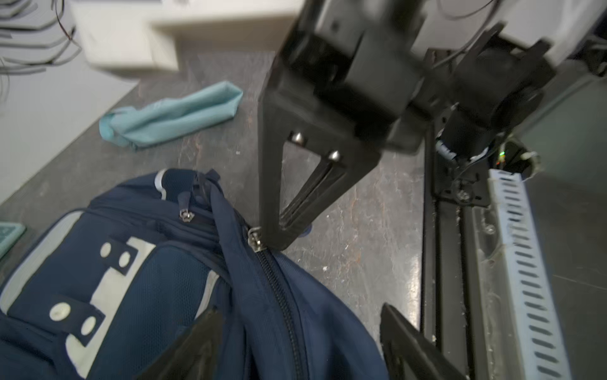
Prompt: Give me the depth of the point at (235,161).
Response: 38.8cm

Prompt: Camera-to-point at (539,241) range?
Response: 26.3cm

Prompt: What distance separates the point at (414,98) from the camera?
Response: 8.3cm

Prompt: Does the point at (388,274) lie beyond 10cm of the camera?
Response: yes

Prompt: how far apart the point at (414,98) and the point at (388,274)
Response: 23.1cm

